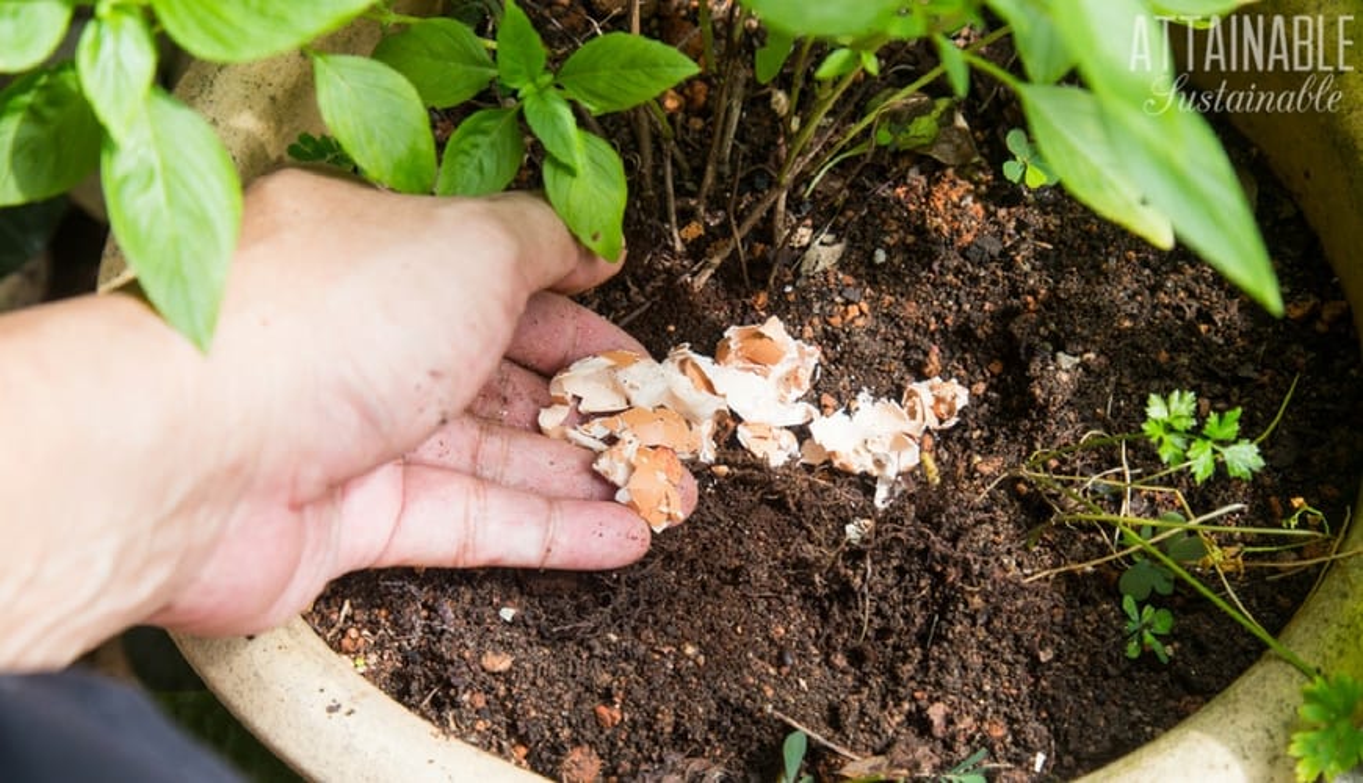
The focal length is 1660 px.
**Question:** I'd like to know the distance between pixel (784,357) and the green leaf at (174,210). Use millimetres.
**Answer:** 172

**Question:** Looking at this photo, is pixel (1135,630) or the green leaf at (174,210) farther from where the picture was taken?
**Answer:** pixel (1135,630)

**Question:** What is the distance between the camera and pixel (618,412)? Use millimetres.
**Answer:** 433

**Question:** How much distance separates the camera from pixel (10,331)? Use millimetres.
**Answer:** 342

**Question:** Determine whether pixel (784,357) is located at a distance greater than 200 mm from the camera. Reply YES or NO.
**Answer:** YES

